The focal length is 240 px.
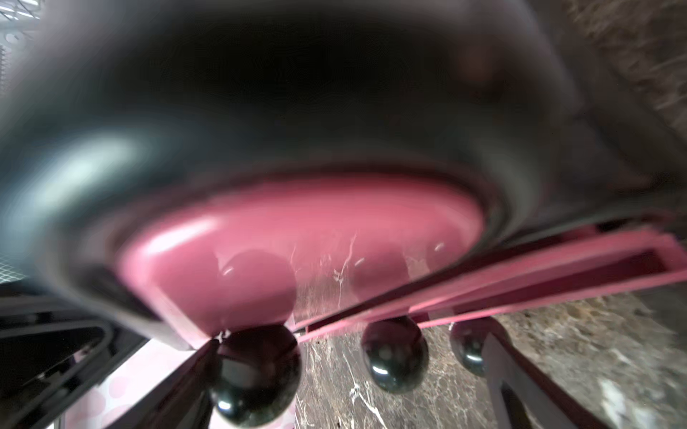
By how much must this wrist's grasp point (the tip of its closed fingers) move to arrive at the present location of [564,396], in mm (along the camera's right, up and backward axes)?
(48, 11, 38)

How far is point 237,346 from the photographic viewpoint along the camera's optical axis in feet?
0.29

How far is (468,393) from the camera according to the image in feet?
0.57

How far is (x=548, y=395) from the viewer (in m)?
0.06

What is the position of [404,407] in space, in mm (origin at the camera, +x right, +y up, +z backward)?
(62, -174, -232)

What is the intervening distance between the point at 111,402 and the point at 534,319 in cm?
64.0

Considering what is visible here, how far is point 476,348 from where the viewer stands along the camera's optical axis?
0.12 metres

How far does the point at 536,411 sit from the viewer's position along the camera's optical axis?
0.199ft

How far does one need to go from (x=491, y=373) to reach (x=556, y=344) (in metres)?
0.08

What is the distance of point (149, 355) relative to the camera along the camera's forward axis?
1.467 ft

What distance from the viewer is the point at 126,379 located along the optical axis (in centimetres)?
43.2

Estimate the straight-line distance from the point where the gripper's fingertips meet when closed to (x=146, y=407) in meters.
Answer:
0.06

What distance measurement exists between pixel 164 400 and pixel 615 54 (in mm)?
222

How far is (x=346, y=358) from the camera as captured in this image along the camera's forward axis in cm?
33.8

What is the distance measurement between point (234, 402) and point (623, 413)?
16.9 cm

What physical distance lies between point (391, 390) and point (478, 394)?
0.353ft

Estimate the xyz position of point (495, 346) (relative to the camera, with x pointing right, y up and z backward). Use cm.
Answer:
(5.3, -4.1, -8.1)

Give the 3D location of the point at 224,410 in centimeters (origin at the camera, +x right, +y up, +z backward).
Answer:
(-3.9, -6.1, -8.1)

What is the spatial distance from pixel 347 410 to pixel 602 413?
28.8 centimetres

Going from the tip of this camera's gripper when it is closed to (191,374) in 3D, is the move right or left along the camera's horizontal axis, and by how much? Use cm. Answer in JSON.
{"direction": "left", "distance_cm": 5.1}

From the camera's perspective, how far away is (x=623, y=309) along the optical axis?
0.365 feet
